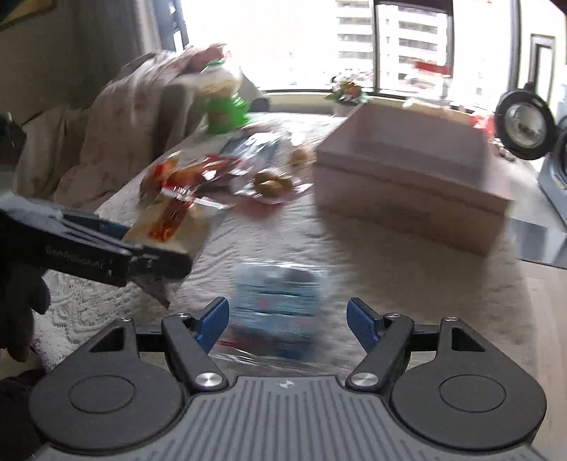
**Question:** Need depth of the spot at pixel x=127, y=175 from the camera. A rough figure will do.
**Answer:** About 0.49 m from the camera.

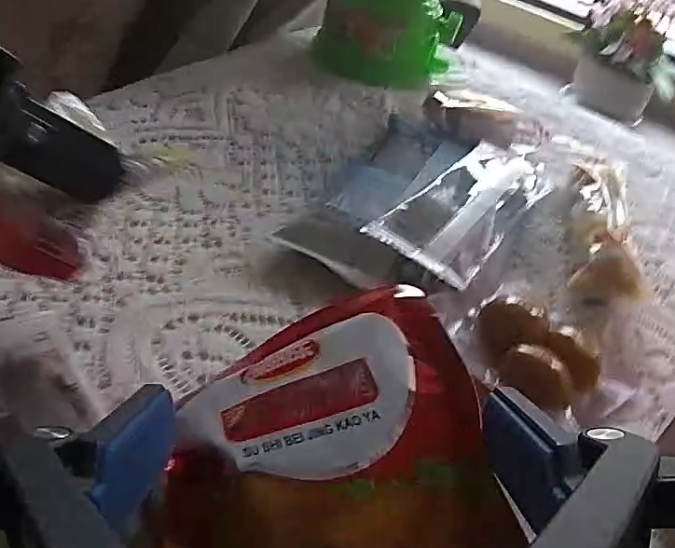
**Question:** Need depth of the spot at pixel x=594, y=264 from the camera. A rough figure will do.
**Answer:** About 0.29 m from the camera.

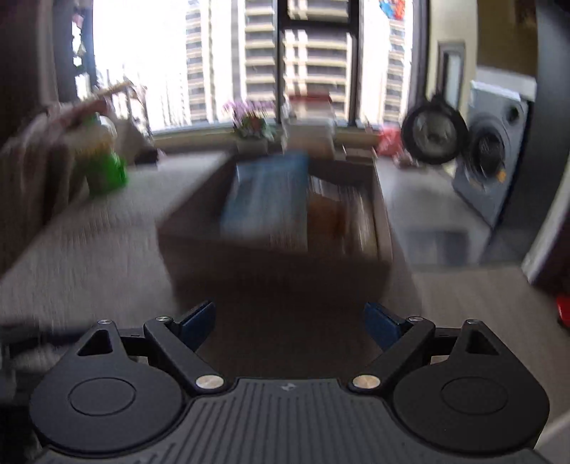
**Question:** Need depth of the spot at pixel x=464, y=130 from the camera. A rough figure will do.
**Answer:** About 1.36 m from the camera.

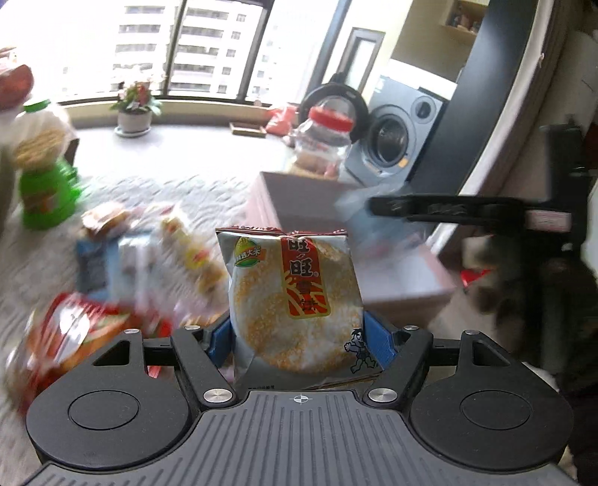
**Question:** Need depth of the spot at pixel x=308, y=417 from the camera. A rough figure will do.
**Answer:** About 0.05 m from the camera.

